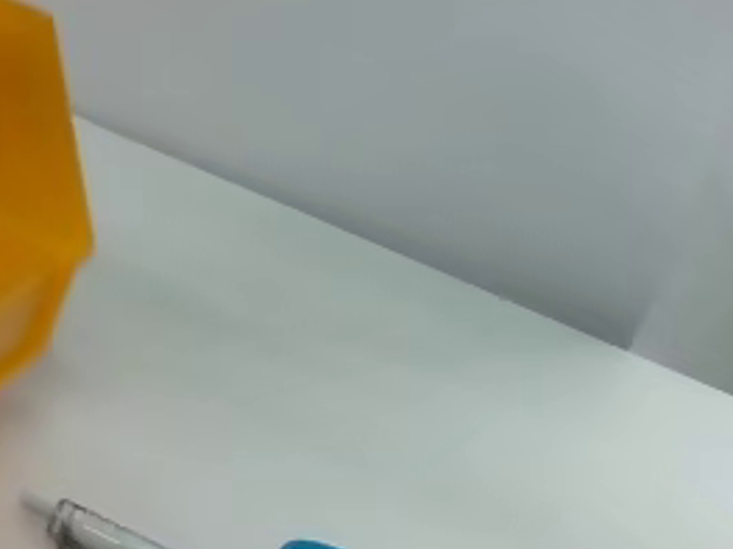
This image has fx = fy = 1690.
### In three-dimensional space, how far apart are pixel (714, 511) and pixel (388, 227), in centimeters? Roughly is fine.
Roughly 24 cm.

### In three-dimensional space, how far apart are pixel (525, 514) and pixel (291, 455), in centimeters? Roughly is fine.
Roughly 9 cm.

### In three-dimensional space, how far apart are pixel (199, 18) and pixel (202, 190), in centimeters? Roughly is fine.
Roughly 9 cm.

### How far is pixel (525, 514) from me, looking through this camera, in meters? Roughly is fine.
Roughly 0.60 m.

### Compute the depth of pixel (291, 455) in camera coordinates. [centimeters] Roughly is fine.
Roughly 57 cm.

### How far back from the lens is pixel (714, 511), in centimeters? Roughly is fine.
Roughly 67 cm.

